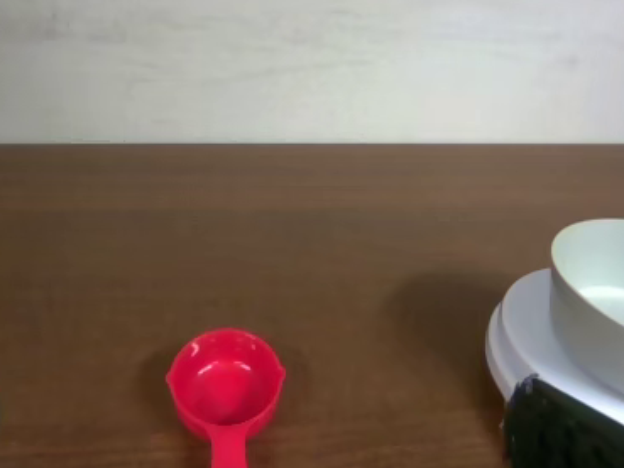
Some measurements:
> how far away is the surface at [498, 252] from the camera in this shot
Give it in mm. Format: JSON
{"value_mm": 467}
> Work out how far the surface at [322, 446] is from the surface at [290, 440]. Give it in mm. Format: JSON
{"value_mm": 17}
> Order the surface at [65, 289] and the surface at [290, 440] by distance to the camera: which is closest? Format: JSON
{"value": "surface at [290, 440]"}
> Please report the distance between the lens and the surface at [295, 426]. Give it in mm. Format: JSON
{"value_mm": 300}
